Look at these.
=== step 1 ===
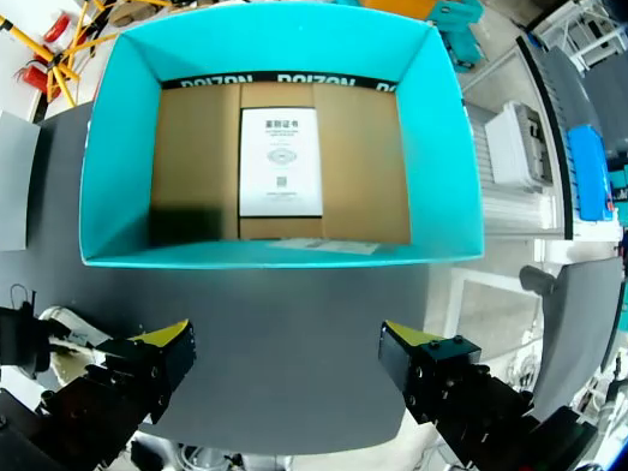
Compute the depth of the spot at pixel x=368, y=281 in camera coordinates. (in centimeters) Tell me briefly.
About 35.9 centimetres.
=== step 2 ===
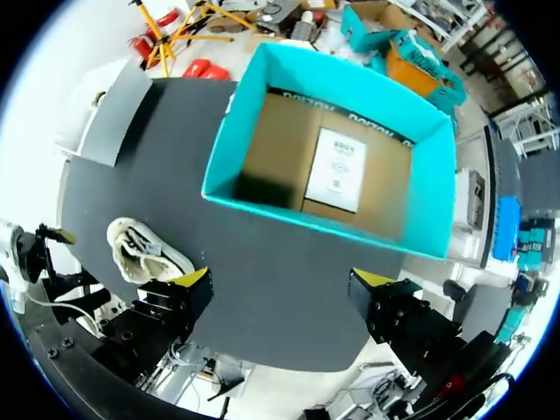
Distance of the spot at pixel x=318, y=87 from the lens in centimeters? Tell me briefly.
Roughly 31.2 centimetres from the viewpoint.
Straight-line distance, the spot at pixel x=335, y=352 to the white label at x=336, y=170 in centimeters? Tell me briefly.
I'd say 46.0 centimetres.
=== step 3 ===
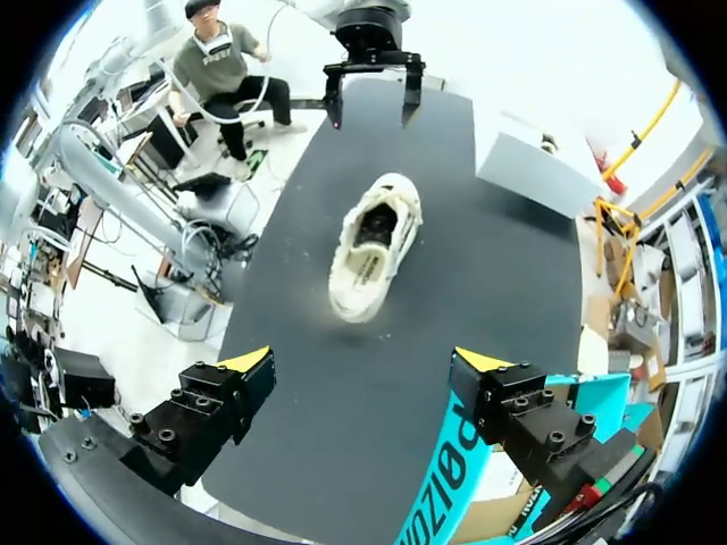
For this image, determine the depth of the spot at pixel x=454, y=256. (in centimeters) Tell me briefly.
Approximately 39.6 centimetres.
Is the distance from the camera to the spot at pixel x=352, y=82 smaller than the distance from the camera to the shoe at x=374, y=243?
no
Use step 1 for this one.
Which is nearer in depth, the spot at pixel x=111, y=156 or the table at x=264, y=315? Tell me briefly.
the spot at pixel x=111, y=156
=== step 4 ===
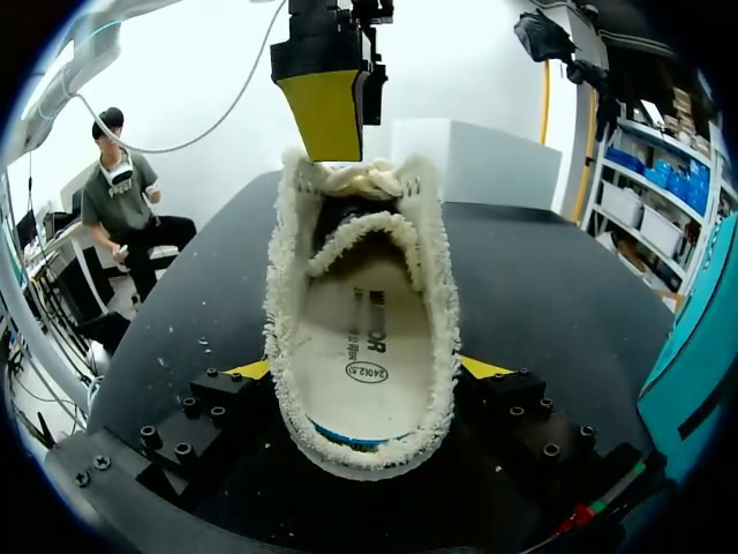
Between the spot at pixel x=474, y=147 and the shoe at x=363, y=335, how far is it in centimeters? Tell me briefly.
Somewhere around 37.0 centimetres.
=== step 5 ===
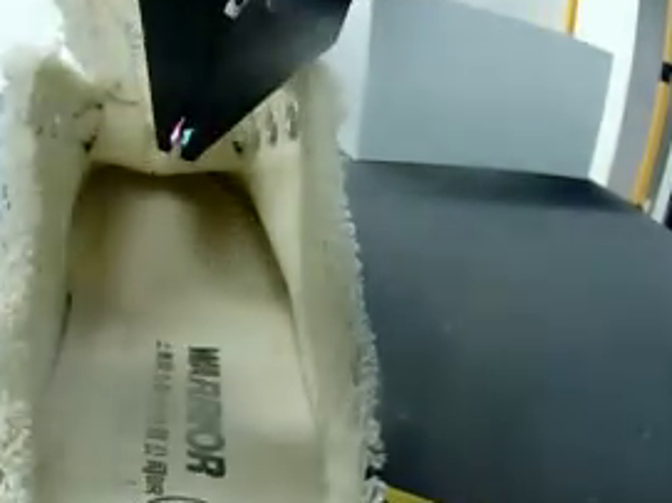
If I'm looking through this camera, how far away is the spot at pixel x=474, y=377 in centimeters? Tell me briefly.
Estimated at 19.0 centimetres.
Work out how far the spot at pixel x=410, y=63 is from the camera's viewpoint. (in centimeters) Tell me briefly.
Estimated at 39.5 centimetres.
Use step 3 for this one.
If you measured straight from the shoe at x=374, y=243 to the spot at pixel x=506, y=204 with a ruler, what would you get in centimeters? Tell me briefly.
It comes to 31.9 centimetres.
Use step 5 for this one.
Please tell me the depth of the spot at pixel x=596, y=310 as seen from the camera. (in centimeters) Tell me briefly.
Depth: 26.0 centimetres.
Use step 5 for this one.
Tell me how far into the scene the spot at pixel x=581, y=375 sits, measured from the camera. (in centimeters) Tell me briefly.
It's about 20.4 centimetres away.
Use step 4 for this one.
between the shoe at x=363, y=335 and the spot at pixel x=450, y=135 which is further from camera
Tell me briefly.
Farther: the spot at pixel x=450, y=135
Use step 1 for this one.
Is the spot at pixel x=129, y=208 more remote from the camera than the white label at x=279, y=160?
no
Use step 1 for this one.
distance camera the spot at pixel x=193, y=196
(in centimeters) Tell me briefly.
Around 32.8 centimetres.
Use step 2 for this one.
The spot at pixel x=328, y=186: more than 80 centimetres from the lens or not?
no
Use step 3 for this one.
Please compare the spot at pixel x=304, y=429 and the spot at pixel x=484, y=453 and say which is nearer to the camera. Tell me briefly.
The spot at pixel x=484, y=453 is in front.
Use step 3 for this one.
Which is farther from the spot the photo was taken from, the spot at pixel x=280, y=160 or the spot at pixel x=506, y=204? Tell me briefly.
The spot at pixel x=280, y=160 is further.
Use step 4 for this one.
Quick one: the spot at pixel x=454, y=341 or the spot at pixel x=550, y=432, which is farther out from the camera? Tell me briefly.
Looks like the spot at pixel x=454, y=341.
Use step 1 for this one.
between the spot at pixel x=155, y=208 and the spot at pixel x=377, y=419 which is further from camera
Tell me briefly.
I'd go with the spot at pixel x=377, y=419.
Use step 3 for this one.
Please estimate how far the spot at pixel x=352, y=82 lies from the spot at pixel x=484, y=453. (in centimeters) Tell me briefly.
~90.9 centimetres
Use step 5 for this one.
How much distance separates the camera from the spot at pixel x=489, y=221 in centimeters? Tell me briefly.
About 34.3 centimetres from the camera.
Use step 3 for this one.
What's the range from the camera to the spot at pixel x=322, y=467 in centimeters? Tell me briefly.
About 28.3 centimetres.
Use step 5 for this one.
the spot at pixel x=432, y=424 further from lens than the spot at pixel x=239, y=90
yes
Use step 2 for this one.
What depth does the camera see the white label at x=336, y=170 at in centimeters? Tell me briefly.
It's 37.6 centimetres away.
